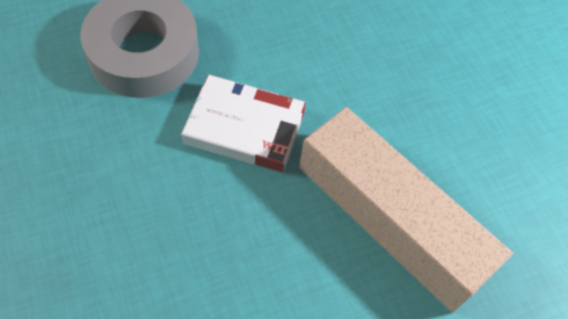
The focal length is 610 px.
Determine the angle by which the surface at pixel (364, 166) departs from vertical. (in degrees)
90
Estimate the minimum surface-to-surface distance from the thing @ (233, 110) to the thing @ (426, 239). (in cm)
0.8
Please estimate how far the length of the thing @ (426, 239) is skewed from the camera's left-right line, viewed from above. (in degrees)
47
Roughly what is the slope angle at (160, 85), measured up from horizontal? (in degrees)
90
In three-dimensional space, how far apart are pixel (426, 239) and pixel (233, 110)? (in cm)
12.9
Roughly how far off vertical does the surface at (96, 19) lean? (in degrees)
90
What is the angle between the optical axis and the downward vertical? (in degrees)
30
